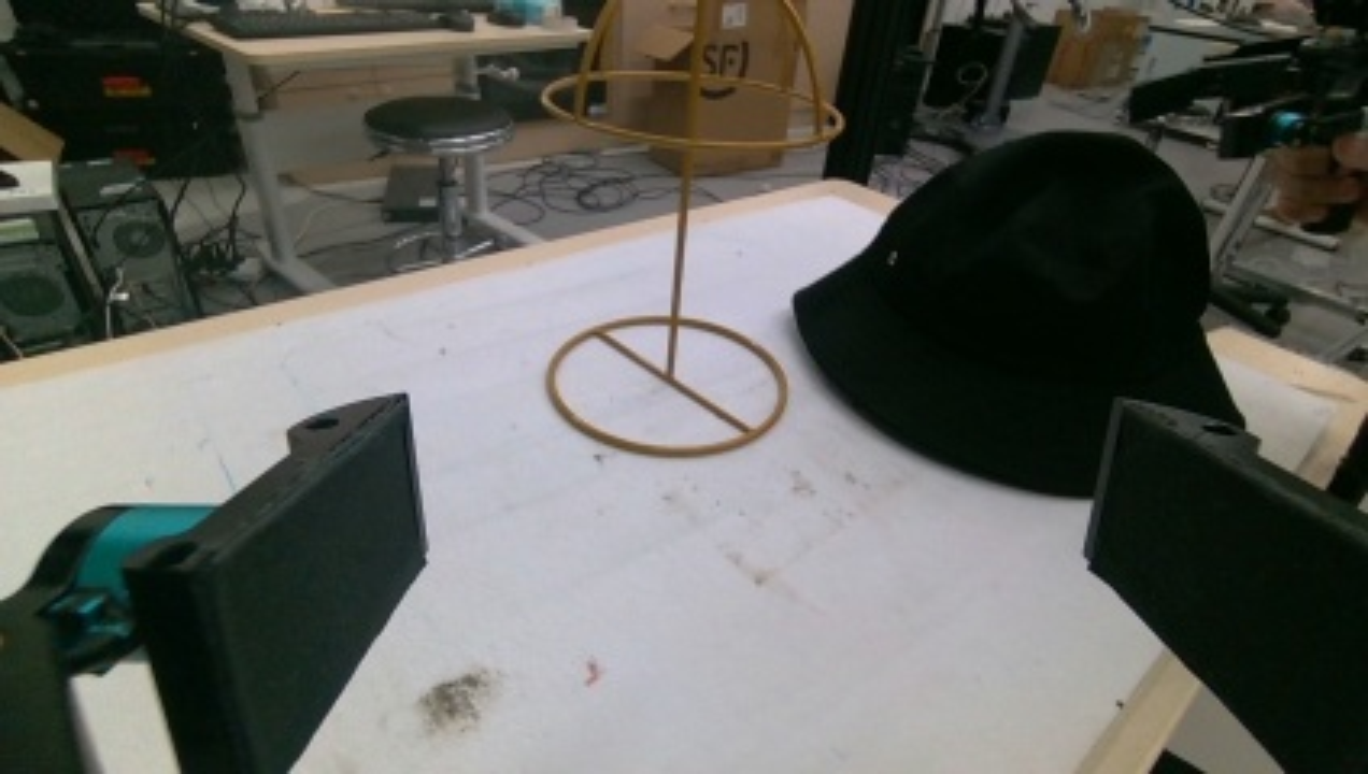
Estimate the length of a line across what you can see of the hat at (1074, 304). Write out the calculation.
Physical span ≈ 22.5 cm
Edges: (857, 406), (1204, 244)
Span in the image = √((1204 - 857)² + (406 - 244)²) = 383 px
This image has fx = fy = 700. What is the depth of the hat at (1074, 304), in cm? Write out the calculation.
Depth = focal length · physical span / span in the image = 700 · 22.5 / 383 = 41.1 cm
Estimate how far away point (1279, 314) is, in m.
2.061
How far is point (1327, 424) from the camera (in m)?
0.500
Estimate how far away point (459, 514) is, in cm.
36.0
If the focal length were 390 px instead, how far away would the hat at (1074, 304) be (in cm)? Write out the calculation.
Depth = focal length · physical span / span in the image = 390 · 22.5 / 383 = 22.9 cm
